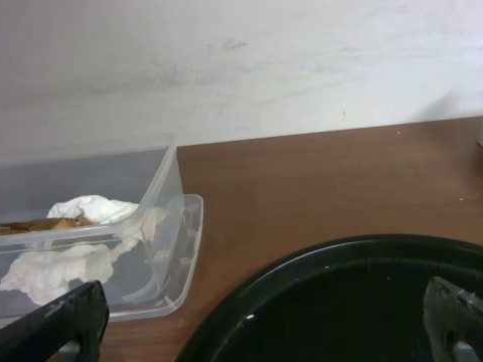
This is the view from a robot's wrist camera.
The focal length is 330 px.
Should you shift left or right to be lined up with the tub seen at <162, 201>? left
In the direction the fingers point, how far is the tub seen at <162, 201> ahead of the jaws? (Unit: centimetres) 20.3 cm
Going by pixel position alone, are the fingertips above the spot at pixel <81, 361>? yes
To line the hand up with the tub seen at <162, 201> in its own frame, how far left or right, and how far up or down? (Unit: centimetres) left by 10.1 cm, down by 8.4 cm
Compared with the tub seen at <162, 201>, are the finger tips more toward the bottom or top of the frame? bottom
